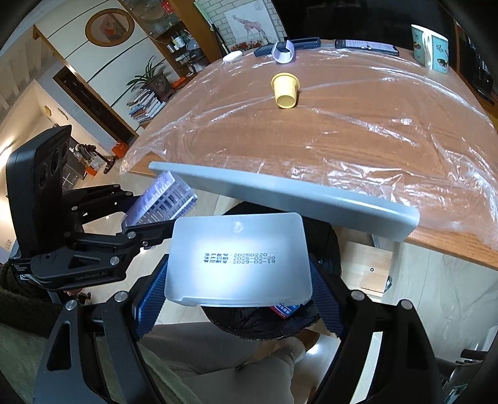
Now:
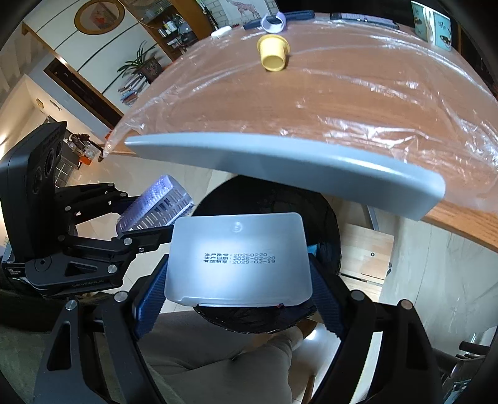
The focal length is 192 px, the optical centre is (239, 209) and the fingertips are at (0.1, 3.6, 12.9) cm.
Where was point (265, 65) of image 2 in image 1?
[279, 103]
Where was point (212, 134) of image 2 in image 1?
[234, 171]
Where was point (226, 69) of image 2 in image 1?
[241, 101]
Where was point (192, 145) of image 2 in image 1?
[216, 179]
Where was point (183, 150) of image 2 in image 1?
[207, 181]
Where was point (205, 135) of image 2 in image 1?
[228, 171]
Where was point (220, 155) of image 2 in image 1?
[242, 190]
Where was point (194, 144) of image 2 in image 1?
[218, 178]
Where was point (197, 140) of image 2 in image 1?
[220, 175]
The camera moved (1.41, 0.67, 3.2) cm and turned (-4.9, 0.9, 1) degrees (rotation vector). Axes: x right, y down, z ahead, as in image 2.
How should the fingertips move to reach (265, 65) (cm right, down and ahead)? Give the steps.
Match in image 1: (279, 103)
Lens distortion: too large to triangulate
Depth by eye: about 15.7 cm
Right of the camera: about 2.7 cm
Down from the camera: about -15.1 cm
From the fingertips = (right, down, depth) - fingertips = (2.7, -15.1, 15.7) - (0.1, 3.6, 12.9) = (2.6, -18.7, 2.8) cm
Would closing now pinch that exact spot? no
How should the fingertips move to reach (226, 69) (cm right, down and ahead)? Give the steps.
Match in image 1: (241, 101)
Lens distortion: too large to triangulate
Depth by eye: about 20.8 cm
Right of the camera: about -1.8 cm
Down from the camera: about -18.9 cm
From the fingertips = (right, down, depth) - fingertips = (-1.8, -18.9, 20.8) - (0.1, 3.6, 12.9) = (-1.9, -22.5, 7.9) cm
Would closing now pinch that exact spot? no
